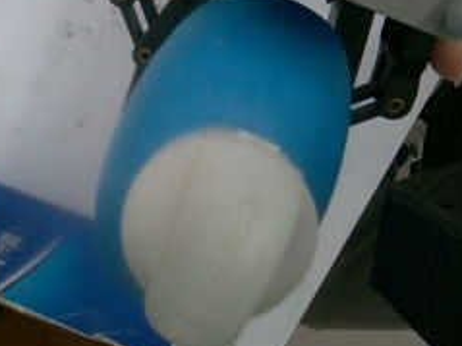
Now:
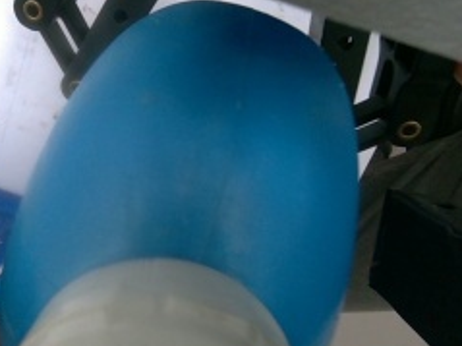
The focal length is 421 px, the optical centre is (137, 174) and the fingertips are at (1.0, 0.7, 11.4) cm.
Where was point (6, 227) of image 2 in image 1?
[28, 227]
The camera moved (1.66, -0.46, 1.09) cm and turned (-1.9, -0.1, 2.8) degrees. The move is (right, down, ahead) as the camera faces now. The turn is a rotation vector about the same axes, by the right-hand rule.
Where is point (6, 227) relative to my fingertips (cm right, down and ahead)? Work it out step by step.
Match in image 1: (28, 227)
Lens distortion: small
Without the rotation = (28, 227) rotated by (1.9, 0.1, -2.8) degrees = (32, 218)
Disparity in x = 32 - 6 = 26 px
Pixels from centre = 32 - 137 = -105 px
Depth = (focal length * move right - pixels from centre * move ahead) / disparity = (421 * 1.66 - (-105) * 1.09) / 26 = (698.86 - (-114.45)) / 26 = 813.31 / 26 = 31.3 cm
Right of the camera = (x - centre x) * depth / focal length = (6 - 137) * 31.3 / 421 = -9.7 cm
Down from the camera = (y - centre y) * depth / focal length = (227 - 174) * 31.3 / 421 = 3.9 cm
Offset = (right, down, depth) - fingertips = (-9.7, 3.9, 31.3) - (1.0, 0.7, 11.4) = (-10.7, 3.2, 19.9) cm
Between the fingers? no
